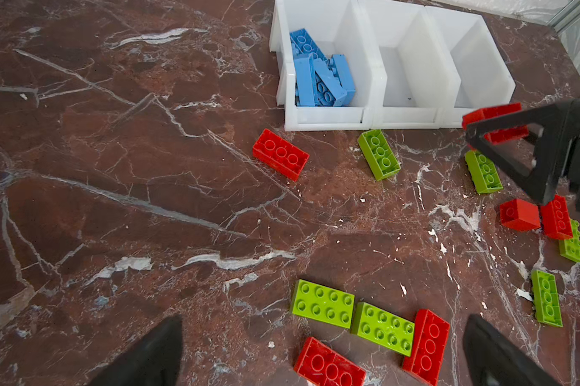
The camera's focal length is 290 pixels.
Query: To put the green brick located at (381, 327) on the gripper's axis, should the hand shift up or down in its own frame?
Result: Down
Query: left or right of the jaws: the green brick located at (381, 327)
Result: Right
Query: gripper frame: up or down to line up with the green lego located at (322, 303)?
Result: Down
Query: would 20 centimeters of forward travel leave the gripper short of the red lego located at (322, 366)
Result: No
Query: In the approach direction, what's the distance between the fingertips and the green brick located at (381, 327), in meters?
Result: About 0.141 meters
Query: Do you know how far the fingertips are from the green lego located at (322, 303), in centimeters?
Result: About 21.9 centimeters
